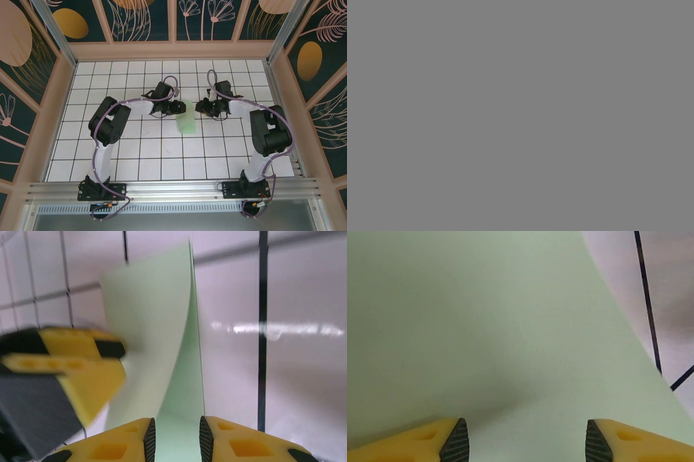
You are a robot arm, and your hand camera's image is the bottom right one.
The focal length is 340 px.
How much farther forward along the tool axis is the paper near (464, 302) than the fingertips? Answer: roughly 1.9 centimetres
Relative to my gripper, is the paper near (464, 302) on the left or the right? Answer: left
